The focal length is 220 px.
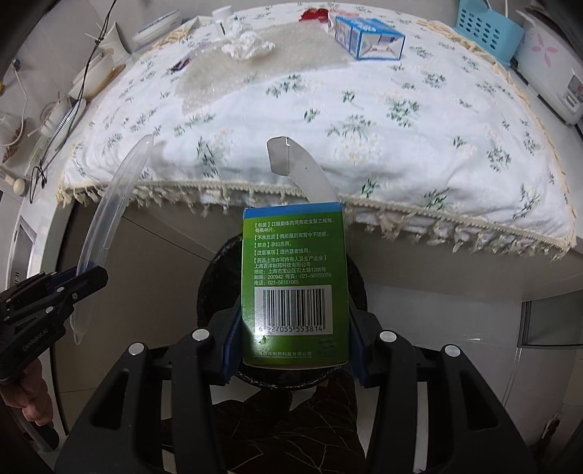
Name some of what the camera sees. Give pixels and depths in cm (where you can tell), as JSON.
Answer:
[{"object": "crumpled tissue", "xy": [247, 43]}, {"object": "green medicine box", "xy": [293, 277], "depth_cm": 9.5}, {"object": "blue carton", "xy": [368, 36]}]

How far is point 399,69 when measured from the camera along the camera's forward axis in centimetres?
19.4

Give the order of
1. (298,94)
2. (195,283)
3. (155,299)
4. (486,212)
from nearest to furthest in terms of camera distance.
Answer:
(486,212)
(298,94)
(155,299)
(195,283)

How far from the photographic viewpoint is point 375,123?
0.17 meters

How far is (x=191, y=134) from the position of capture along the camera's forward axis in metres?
0.18

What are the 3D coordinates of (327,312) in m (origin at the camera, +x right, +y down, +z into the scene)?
(0.013, 0.031, 0.089)

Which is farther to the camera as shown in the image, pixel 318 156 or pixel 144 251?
pixel 144 251

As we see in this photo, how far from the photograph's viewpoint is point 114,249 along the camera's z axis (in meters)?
0.40

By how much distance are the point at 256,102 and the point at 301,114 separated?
53mm

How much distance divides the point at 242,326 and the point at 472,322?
1174mm

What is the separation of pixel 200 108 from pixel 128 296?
0.53 meters

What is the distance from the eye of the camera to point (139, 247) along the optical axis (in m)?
0.49

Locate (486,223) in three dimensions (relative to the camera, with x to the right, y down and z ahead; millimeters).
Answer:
(180, -13, 157)

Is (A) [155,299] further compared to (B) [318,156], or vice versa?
(A) [155,299]

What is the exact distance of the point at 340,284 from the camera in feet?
0.30

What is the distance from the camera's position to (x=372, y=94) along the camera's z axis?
180 mm

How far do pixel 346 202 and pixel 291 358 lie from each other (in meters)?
0.14

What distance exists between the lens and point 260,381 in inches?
12.18
